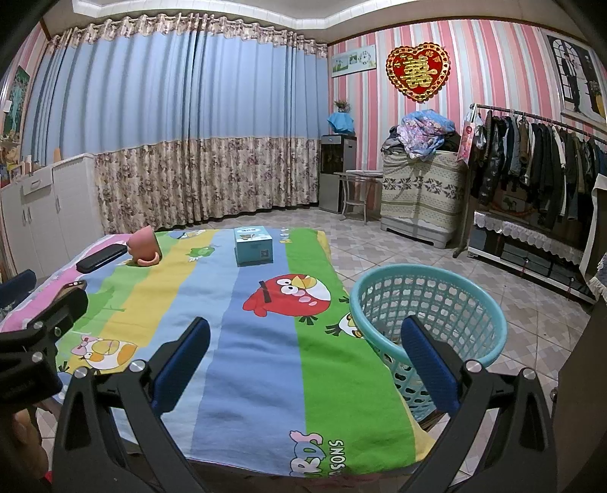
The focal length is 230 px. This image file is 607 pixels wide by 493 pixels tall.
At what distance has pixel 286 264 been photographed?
449 millimetres

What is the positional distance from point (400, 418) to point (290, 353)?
0.13 metres

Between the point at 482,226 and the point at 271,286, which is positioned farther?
the point at 482,226

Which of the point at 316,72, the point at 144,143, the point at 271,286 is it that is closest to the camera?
the point at 271,286

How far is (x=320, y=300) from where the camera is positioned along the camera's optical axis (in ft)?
1.12

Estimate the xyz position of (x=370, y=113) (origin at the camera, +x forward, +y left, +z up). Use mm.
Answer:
(2523, -831, 1713)

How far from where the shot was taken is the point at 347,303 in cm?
32.7

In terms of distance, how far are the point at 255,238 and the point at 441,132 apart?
6.787 ft

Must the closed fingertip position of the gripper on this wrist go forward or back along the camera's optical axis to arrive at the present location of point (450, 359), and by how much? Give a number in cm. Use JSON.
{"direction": "back", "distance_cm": 6.0}

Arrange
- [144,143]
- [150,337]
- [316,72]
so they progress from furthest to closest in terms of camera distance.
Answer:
[316,72]
[144,143]
[150,337]

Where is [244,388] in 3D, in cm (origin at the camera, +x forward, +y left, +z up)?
(18.4, 5.6, -13.0)

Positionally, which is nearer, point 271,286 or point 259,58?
point 271,286

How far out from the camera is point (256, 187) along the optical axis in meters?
2.77

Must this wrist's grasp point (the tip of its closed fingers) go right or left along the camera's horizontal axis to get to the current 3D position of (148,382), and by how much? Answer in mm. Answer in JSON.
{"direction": "left", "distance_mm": 54}

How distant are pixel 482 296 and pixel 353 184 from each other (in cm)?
266.1

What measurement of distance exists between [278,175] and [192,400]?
2939 millimetres

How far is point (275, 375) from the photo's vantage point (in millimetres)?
203

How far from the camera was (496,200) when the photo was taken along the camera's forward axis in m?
1.60

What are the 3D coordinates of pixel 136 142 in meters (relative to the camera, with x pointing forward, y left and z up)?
(1.697, 1.676, 1.059)

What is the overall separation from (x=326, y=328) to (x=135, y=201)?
245.6 cm

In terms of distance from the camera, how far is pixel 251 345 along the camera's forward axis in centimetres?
24.3

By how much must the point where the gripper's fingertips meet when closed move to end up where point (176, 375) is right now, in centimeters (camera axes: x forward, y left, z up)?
(-6.0, 5.0, -1.2)

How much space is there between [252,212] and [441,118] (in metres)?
2.45

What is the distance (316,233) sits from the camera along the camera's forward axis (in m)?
0.66

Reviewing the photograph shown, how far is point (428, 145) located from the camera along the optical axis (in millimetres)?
1651

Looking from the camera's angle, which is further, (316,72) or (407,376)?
(316,72)

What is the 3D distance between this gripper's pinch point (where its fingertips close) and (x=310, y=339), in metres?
0.14
